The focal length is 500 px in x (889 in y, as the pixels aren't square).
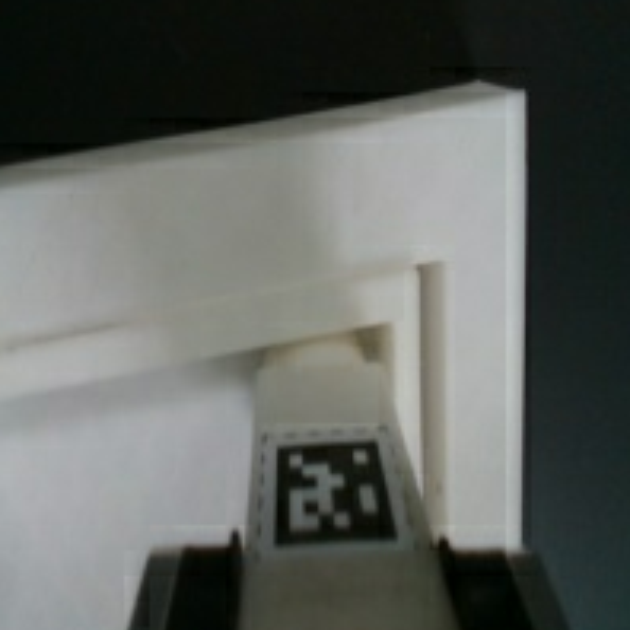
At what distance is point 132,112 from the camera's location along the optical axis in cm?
13.5

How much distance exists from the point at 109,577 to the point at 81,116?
78 millimetres

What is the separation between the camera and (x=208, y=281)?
115 millimetres

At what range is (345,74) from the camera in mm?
138

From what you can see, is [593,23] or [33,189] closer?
[33,189]

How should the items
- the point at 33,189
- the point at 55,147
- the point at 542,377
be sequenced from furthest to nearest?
the point at 542,377
the point at 55,147
the point at 33,189

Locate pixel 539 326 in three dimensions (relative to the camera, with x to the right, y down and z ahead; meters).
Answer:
(0.069, 0.002, 0.156)

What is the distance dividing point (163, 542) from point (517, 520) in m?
0.102

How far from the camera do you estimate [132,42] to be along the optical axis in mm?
132

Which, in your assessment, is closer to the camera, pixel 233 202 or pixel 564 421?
pixel 233 202

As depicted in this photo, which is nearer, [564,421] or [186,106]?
[186,106]

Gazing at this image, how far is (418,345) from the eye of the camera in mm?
124

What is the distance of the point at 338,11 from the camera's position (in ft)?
0.444

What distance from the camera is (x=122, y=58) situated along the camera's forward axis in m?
0.132

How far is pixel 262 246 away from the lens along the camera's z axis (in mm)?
114

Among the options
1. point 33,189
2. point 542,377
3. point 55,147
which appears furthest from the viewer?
point 542,377

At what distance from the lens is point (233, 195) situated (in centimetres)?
11.2

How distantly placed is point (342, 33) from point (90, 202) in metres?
0.069

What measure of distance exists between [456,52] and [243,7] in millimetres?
59

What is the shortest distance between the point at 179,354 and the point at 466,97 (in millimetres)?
77

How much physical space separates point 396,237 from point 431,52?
0.040m

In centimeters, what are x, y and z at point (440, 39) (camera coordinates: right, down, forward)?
(3.5, -4.3, 13.9)

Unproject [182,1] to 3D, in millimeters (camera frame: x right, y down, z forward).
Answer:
(-35, -46, 131)
